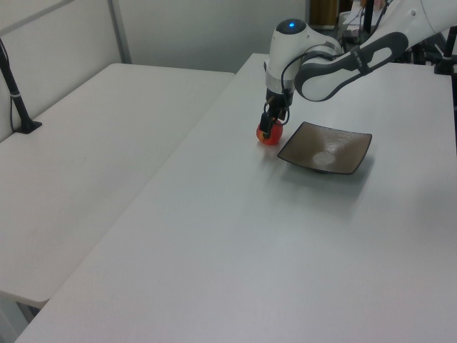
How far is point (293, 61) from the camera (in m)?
1.068
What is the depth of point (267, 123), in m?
1.208
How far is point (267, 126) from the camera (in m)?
1.215
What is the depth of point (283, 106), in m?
1.193
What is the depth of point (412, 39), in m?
0.921
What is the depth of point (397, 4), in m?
0.922
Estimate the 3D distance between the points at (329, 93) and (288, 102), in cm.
19.2
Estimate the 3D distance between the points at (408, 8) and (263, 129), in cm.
48.0
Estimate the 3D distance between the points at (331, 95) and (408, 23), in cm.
21.9
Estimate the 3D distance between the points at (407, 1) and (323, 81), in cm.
23.3
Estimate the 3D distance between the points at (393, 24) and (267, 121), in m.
0.413
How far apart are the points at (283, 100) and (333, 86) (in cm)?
20.1
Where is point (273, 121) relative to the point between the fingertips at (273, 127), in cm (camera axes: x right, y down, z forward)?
-1.0, -1.1, -7.6
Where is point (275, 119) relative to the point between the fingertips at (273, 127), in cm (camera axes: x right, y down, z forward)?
-0.2, -1.4, -7.9
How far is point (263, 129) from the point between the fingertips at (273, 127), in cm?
8.9
